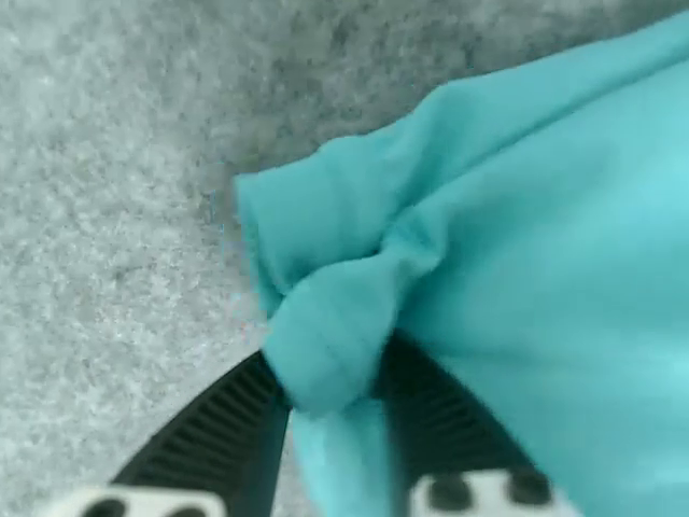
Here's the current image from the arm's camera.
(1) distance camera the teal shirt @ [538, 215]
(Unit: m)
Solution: 0.108 m, roughly.
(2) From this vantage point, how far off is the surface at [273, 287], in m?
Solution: Roughly 0.119 m from the viewpoint.
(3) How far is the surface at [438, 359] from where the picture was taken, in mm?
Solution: The depth is 123 mm.
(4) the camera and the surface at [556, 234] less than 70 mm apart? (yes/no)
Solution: No.
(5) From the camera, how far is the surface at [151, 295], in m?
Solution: 0.127 m from the camera.
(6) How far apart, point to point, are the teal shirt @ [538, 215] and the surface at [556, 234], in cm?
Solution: 0.6 cm or so.
